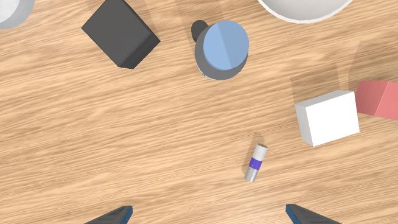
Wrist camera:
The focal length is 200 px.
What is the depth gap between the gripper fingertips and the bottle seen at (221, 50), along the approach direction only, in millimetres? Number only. 42
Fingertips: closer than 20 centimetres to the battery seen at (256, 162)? Yes
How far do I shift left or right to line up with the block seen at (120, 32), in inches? left 3.1
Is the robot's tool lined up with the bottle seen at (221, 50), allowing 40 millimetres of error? No
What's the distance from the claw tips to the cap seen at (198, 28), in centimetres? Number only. 17.4
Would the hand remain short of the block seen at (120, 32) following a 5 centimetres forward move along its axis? Yes
